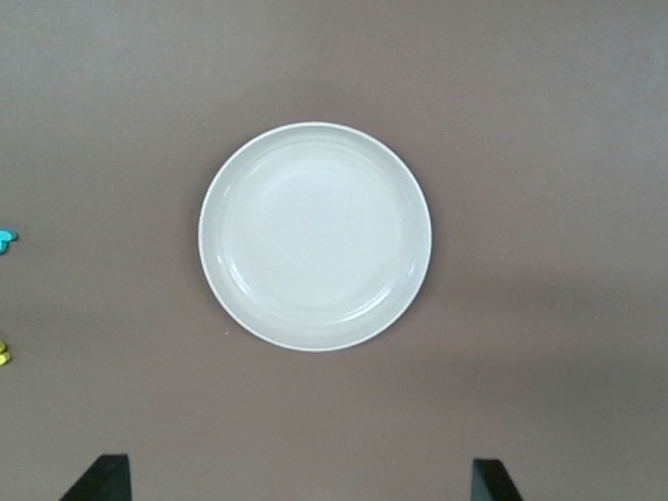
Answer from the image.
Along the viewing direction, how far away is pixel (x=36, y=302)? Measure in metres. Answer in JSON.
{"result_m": 0.539}
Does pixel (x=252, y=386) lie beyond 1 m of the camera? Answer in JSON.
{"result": false}
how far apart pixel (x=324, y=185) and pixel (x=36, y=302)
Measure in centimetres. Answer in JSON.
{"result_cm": 28.9}
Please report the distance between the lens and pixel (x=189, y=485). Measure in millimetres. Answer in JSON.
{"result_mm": 575}
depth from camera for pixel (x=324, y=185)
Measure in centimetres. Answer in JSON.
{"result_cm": 50.8}
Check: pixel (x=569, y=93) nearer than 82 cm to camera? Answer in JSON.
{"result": true}
